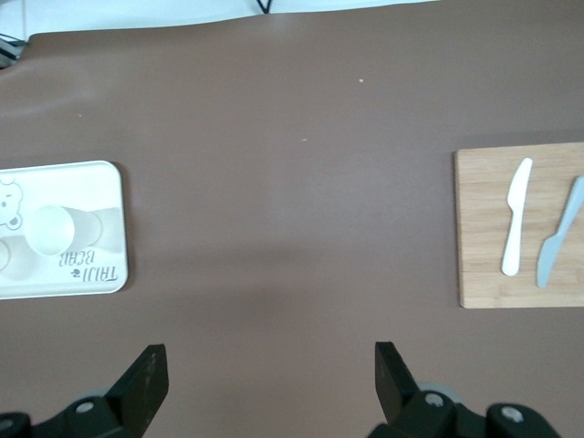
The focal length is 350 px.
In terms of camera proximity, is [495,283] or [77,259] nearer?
[495,283]

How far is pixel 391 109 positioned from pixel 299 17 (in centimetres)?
20.7

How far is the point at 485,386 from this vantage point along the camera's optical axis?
538 mm

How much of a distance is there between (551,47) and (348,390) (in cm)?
60.7

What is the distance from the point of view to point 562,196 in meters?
0.513

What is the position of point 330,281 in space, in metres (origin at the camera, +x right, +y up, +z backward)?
(0.058, -0.096, -0.558)

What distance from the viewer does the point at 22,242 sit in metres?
0.602

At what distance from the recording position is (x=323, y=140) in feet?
1.824

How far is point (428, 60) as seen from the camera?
540 millimetres

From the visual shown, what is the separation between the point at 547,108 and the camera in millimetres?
525

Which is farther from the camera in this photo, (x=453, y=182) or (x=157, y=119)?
(x=157, y=119)

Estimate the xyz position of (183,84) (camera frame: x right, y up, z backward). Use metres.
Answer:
(-0.180, 0.223, -0.575)

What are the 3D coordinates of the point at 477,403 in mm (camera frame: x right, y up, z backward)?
(283, -283, -539)

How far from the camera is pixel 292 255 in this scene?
0.563 m

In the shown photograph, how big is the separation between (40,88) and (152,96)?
7.90 inches

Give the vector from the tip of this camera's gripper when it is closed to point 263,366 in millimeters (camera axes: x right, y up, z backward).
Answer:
(-39, -176, -405)

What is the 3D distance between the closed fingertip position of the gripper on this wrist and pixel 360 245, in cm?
40.6

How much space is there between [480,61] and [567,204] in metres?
0.249

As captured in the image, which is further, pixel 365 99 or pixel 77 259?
pixel 77 259

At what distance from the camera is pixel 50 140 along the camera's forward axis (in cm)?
59.7

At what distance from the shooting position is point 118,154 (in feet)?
1.925

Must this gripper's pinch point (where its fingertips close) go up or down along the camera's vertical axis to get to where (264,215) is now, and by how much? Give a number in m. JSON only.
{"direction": "up", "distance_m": 0.067}

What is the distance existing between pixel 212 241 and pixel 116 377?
0.286 metres

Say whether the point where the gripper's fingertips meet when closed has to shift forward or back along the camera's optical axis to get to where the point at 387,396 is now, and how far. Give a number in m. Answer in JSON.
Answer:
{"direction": "back", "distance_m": 0.035}

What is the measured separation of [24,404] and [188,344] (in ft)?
1.037
